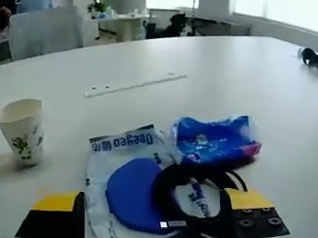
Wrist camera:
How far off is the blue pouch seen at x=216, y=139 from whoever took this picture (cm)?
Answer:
30 centimetres
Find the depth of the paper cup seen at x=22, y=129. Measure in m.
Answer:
0.22 metres
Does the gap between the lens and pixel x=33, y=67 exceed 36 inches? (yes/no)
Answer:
no
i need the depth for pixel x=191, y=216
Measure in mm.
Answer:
189 millimetres
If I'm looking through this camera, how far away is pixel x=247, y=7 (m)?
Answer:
2.31 metres
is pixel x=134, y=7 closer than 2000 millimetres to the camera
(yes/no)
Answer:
no
